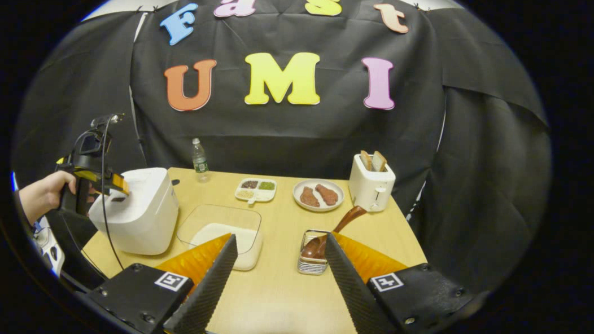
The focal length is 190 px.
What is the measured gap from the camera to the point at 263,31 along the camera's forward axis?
658mm

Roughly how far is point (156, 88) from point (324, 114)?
3.020 feet

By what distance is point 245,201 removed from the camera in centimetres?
67.1

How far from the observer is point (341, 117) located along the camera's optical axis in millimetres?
837

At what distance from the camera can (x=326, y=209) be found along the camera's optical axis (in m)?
0.619

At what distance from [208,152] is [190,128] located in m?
0.179

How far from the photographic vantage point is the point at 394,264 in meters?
0.088

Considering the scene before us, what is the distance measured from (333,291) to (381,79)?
3.225 ft

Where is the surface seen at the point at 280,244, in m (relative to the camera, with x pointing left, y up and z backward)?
(0.044, -0.252, -0.480)

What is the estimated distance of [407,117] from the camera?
2.670 feet

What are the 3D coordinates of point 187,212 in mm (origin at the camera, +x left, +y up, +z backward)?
(399, -193, -564)

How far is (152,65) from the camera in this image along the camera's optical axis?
2.012ft

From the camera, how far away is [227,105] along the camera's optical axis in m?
0.805

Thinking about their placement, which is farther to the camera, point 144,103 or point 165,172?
point 144,103

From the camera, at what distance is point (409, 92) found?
0.756m

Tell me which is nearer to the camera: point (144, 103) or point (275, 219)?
point (275, 219)

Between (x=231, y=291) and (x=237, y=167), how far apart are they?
0.727m

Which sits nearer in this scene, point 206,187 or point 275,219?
point 275,219

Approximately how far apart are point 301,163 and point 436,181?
83.3cm

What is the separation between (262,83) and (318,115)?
0.325 m

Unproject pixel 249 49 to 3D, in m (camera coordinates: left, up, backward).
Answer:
(0.219, 0.657, -0.697)
